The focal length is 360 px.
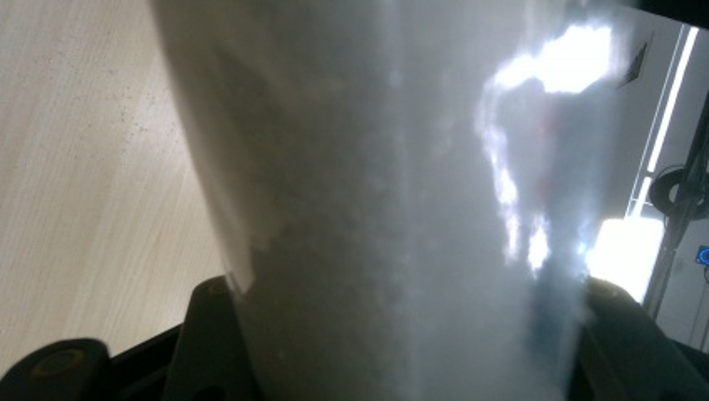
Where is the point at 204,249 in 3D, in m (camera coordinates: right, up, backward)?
(-0.151, -0.050, -0.367)

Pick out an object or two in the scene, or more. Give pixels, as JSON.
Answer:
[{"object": "bag", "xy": [393, 208]}]

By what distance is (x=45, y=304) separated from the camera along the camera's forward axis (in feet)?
0.624

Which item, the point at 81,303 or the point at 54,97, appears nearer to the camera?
the point at 54,97

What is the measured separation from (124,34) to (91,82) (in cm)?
3.4

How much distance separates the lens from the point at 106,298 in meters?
0.236

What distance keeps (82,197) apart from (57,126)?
0.145 ft

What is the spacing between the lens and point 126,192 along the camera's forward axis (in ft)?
0.753

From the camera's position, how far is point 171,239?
300 millimetres

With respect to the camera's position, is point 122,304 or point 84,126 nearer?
point 84,126

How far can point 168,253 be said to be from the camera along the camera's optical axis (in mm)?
299

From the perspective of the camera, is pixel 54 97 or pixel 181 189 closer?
pixel 54 97

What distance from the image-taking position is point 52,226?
0.598 feet

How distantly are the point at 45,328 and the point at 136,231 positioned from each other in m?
0.074

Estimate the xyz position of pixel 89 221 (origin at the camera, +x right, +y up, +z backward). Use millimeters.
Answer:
(-150, -12, -205)

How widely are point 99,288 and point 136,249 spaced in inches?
1.39

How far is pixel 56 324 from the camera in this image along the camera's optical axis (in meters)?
0.200

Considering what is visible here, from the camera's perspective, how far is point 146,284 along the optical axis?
0.278 metres
